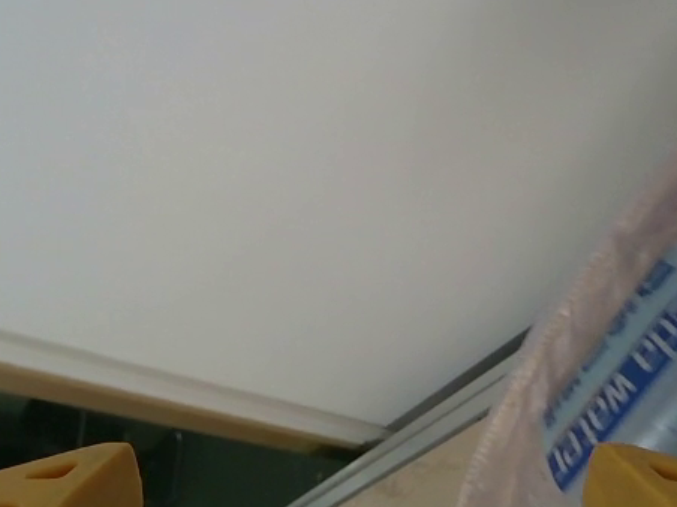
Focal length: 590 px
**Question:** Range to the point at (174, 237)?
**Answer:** I'd estimate 21.6 inches.

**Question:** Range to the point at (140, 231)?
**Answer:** I'd estimate 21.4 inches.

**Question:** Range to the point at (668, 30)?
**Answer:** I'd estimate 16.3 inches.

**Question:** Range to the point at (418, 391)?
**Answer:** I'd estimate 31.3 inches.

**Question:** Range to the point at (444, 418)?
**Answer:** I'd estimate 26.9 inches.

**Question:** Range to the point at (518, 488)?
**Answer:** I'd estimate 9.2 inches.

